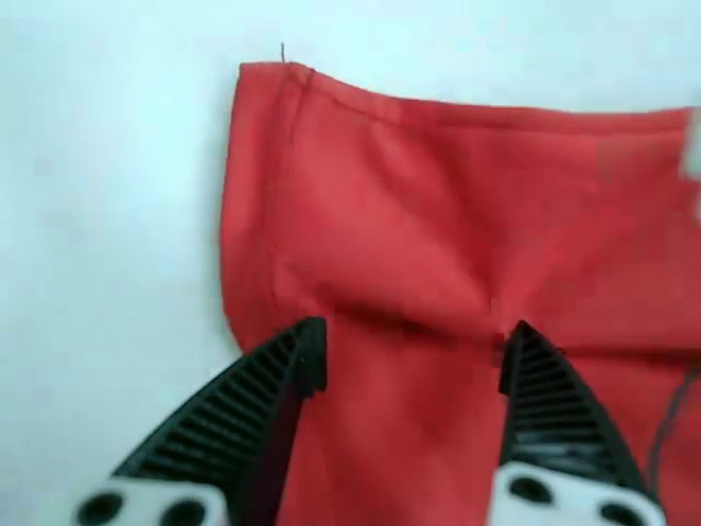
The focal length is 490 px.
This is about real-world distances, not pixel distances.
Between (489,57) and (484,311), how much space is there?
0.074 m

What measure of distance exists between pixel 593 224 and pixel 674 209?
2.3 cm

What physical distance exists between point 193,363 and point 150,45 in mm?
98

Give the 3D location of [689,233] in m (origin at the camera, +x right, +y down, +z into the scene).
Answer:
(0.098, -0.009, 0.143)

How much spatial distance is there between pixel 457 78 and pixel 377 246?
5.4 centimetres

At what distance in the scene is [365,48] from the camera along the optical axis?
146mm

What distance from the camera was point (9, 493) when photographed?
0.539 ft

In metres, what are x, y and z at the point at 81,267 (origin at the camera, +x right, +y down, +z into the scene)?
(-0.085, 0.001, 0.157)

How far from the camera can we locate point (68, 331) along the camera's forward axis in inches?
6.25

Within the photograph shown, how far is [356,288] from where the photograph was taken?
0.476ft

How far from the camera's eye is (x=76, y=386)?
160 mm

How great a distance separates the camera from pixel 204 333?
0.509 feet

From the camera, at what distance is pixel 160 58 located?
5.95 inches

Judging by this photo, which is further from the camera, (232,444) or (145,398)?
(145,398)

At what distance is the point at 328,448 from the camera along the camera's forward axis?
0.151m

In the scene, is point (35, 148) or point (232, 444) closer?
point (232, 444)

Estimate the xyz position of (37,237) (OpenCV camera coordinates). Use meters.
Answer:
(-0.099, -0.008, 0.158)

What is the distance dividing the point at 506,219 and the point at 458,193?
0.016m

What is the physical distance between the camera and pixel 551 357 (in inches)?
4.21

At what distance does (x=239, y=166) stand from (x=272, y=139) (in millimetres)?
13
